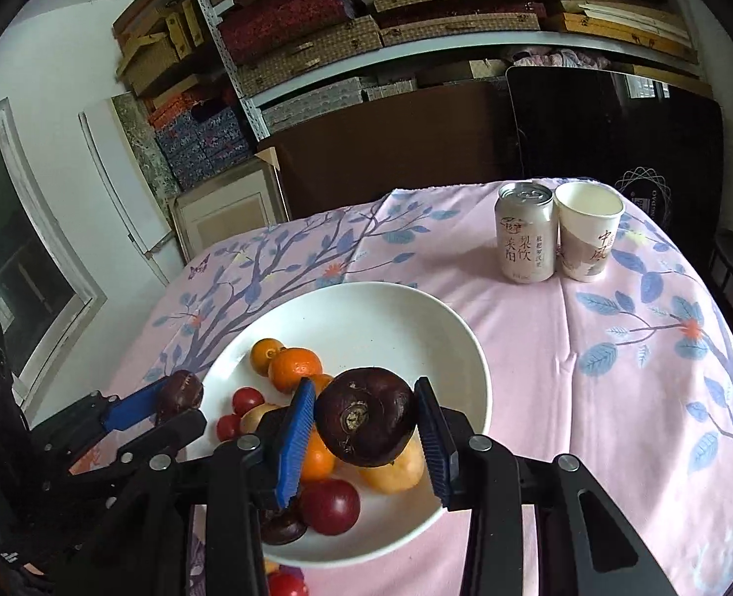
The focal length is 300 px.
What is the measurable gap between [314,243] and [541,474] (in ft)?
1.446

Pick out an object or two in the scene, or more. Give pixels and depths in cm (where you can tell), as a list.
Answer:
- tomato [287,590]
- cloth [537,367]: 21.1 cm
- can [527,239]: 24.7 cm

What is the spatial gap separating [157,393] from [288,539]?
12.2 cm

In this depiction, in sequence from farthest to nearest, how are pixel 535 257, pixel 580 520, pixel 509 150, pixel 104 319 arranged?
pixel 104 319, pixel 509 150, pixel 535 257, pixel 580 520

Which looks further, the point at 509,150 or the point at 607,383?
the point at 509,150

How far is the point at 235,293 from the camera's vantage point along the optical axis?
0.434 meters

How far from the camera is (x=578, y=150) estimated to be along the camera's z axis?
27.36 inches

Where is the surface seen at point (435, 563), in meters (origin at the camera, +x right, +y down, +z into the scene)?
(0.043, 0.162, 0.131)

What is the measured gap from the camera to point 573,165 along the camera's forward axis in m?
0.732

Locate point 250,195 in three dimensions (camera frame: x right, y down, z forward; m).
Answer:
(-0.462, -0.412, 1.107)

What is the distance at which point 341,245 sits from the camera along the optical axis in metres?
0.434

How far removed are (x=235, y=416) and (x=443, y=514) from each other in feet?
0.586

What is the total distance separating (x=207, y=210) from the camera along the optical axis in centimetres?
118.6

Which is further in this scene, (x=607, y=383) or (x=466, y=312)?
(x=466, y=312)

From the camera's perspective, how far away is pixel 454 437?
0.080 metres

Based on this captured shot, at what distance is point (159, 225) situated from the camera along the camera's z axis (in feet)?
4.034

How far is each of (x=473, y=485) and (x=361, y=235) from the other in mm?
397

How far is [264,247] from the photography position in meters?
0.515
